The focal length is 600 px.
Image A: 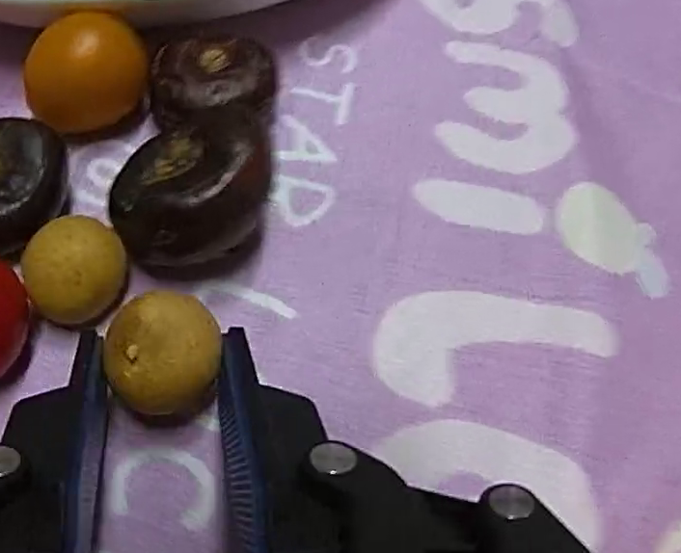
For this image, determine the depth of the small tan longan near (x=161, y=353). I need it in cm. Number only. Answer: 10.5
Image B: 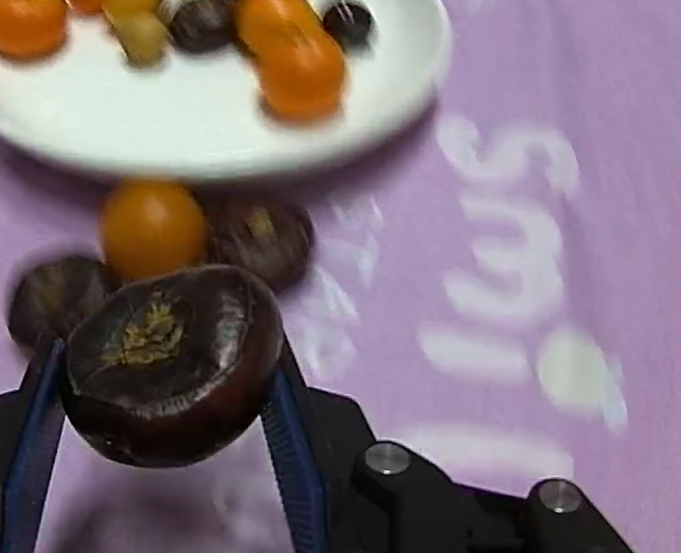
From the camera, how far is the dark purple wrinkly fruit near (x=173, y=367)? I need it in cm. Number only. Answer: 9.7
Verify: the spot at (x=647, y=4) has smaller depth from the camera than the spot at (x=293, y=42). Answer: No.
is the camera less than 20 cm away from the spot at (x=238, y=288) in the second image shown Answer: Yes.
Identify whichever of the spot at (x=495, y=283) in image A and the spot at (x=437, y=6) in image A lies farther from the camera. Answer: spot at (x=437, y=6) in image A
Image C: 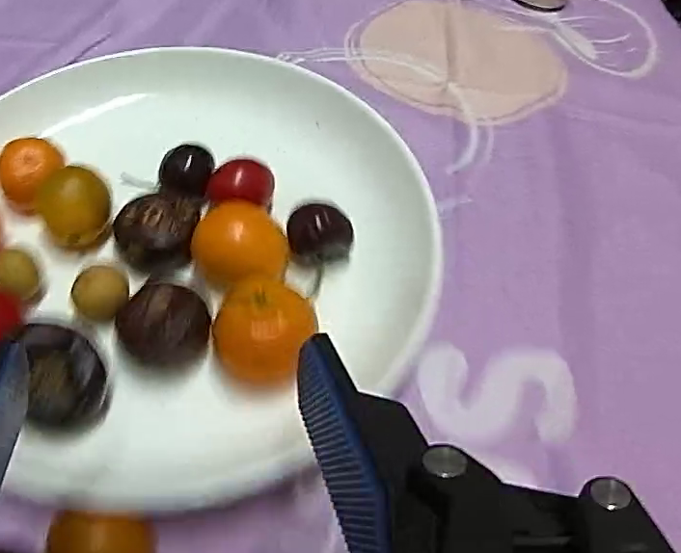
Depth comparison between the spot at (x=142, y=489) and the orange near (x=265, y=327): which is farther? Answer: orange near (x=265, y=327)
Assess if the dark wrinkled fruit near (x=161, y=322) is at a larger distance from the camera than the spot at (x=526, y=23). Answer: No.
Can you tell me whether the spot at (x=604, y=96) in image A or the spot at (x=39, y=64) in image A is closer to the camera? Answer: spot at (x=39, y=64) in image A
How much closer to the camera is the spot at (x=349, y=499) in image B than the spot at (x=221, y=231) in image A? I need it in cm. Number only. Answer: 4.6
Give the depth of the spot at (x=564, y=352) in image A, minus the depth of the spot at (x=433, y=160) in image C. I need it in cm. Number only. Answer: -17.9
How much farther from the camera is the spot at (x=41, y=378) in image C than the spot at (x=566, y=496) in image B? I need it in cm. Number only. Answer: 11.1
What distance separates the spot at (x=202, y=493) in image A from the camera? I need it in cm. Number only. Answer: 11.9
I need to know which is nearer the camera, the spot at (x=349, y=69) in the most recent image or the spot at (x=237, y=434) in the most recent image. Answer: spot at (x=237, y=434) in the most recent image
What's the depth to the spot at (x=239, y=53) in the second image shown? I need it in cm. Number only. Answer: 28.3
